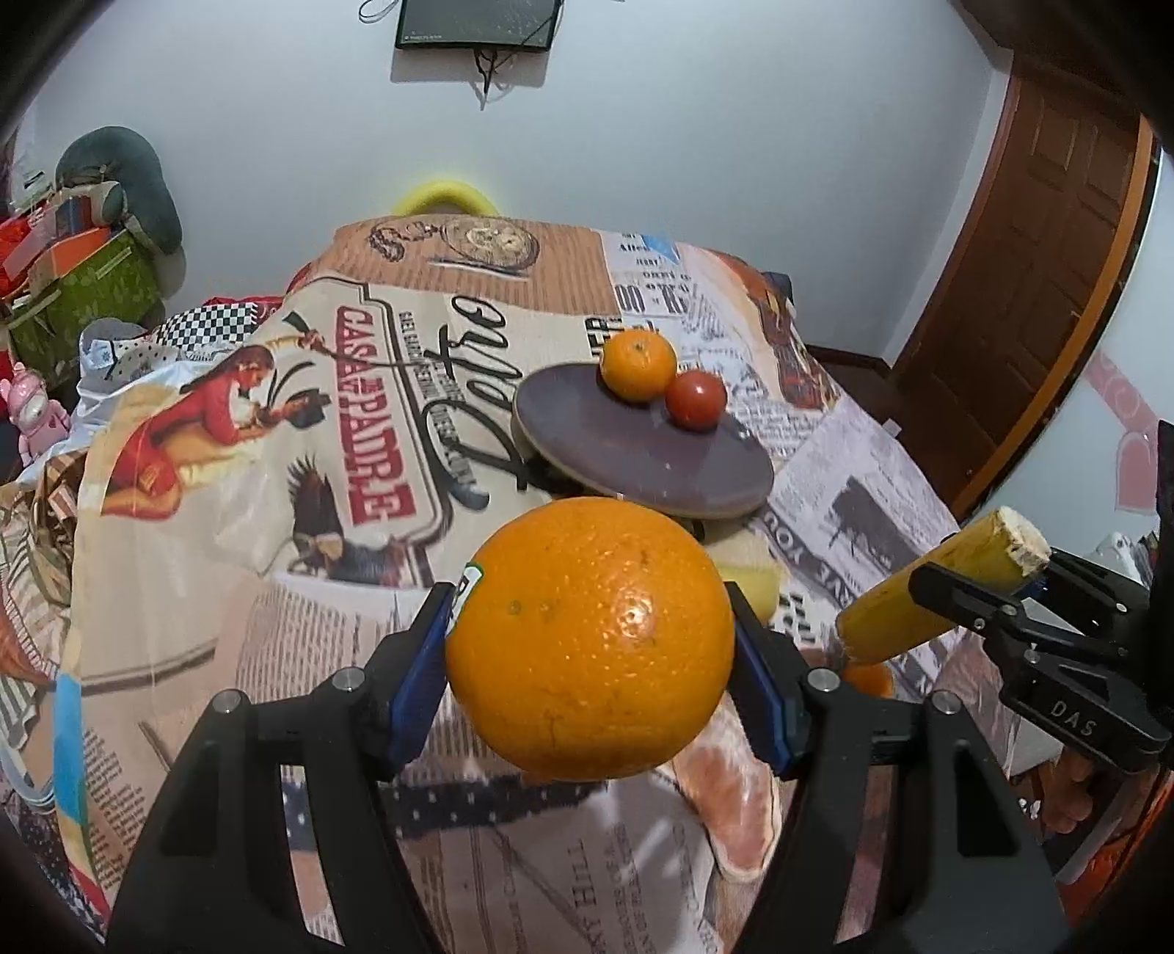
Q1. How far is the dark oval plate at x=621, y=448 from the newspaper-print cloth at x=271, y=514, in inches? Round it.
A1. 9 inches

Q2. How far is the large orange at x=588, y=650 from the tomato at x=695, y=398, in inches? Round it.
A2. 12 inches

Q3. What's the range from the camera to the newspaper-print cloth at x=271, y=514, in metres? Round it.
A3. 0.21 metres

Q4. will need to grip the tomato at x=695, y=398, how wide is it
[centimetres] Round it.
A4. 5 centimetres

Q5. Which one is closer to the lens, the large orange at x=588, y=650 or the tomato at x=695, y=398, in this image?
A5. the large orange

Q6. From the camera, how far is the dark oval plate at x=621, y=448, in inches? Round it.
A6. 13 inches

